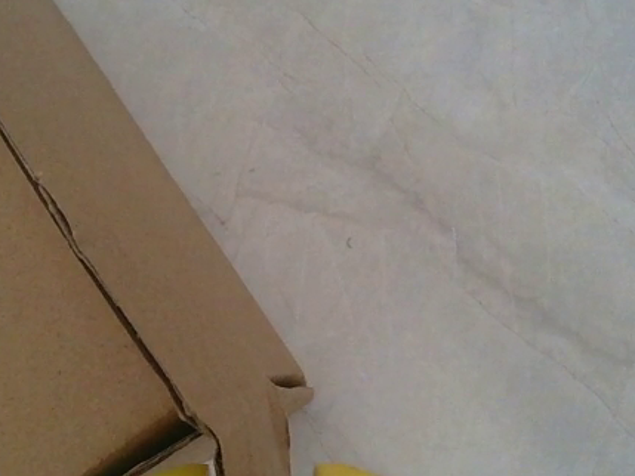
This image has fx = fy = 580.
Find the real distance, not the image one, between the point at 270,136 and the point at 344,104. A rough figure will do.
4 centimetres
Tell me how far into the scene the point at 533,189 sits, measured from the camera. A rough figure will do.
30 centimetres
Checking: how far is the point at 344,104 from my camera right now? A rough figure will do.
31 centimetres
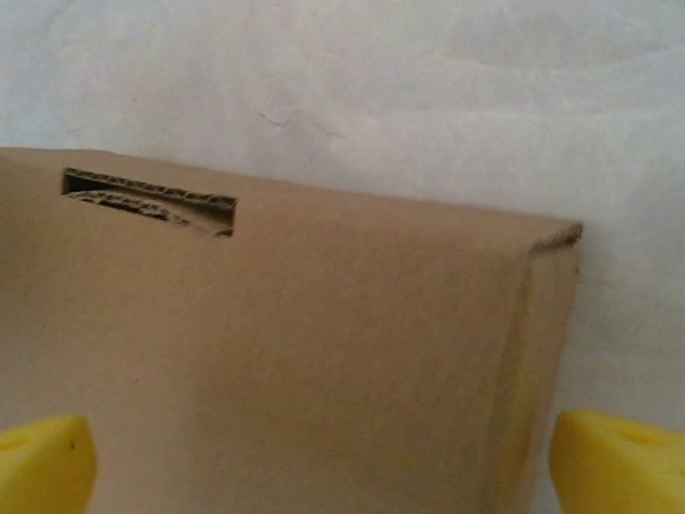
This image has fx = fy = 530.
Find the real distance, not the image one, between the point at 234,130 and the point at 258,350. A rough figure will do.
9 centimetres
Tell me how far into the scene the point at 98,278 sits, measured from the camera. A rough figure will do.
12 centimetres
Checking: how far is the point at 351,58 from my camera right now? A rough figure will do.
14 centimetres
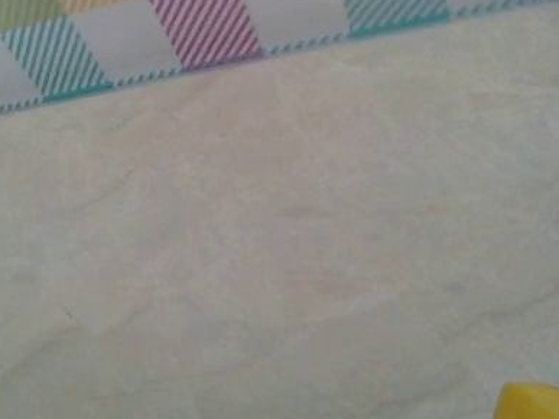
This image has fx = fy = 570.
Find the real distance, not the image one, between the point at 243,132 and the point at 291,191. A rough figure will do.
9 centimetres
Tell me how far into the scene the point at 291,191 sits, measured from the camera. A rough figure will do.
43 centimetres
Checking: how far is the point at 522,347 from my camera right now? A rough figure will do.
33 centimetres
